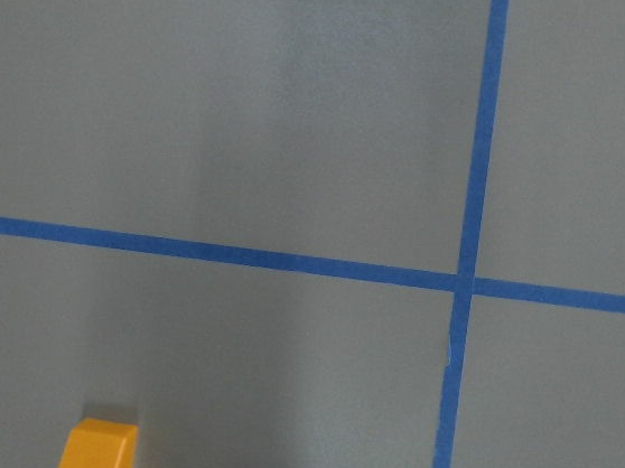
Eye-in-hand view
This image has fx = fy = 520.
In three-dimensional space, how far apart are the surface at x=33, y=49 and the surface at x=150, y=133 (millimetres)? Tell me briefly.
Answer:
Approximately 86 mm.
Let me check the distance from the surface at x=20, y=71 to the surface at x=218, y=244. In millimetres, please. Tell me briefly.
Answer:
Around 154 mm, point to point.
What's the as-the-crow-flies distance from the surface at x=485, y=213 to the surface at x=177, y=362 (millimetres)? Tell me briefly.
Answer:
~194 mm
Is the surface at x=608, y=447 out past 200 mm from the camera? Write 1 for yes and 0 for no.
Answer:
1
